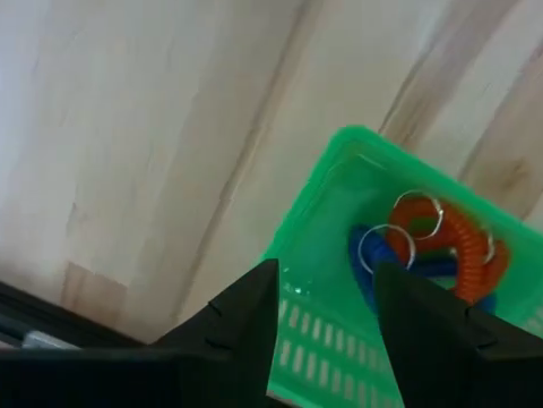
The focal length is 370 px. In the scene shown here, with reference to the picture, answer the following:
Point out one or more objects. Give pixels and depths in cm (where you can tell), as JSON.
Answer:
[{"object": "red coiled band", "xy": [462, 245]}, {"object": "green basket", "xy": [319, 227], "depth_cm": 18.2}]

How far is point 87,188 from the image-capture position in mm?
202

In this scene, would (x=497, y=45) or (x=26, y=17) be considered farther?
(x=26, y=17)

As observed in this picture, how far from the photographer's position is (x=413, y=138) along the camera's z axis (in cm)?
17.0

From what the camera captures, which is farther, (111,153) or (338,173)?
(111,153)

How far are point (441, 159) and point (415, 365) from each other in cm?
12.1

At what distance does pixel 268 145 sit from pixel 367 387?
0.436 feet

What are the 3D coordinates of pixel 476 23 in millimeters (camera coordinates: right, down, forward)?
(88, -78, 151)

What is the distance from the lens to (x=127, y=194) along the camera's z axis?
0.657 ft

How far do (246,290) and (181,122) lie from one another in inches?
4.86

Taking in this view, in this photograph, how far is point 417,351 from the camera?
0.076 meters

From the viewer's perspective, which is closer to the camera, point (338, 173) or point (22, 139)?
point (338, 173)

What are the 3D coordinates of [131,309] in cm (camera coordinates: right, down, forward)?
(-8.3, 6.4, 22.4)

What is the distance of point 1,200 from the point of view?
213 millimetres

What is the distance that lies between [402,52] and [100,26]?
0.456 ft

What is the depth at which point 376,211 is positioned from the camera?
17.2 centimetres

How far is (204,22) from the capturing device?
0.167 meters

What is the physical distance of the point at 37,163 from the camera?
0.663 feet
